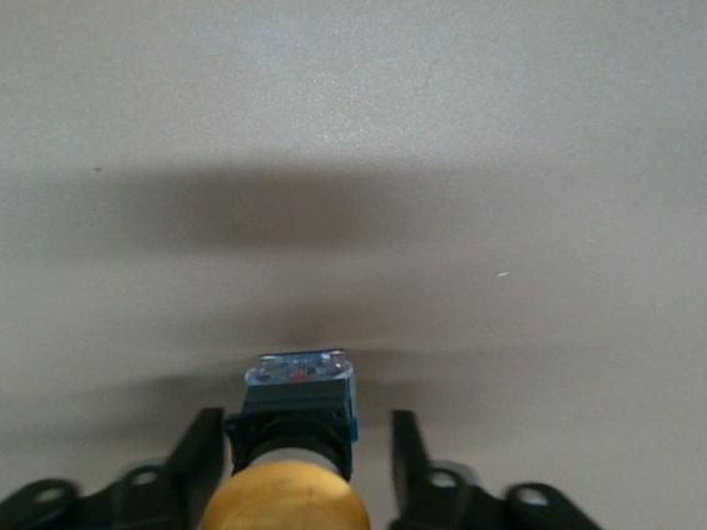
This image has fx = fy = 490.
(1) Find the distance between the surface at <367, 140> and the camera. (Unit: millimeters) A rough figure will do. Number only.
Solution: 165
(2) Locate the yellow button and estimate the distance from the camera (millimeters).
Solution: <290, 489>, 106 mm
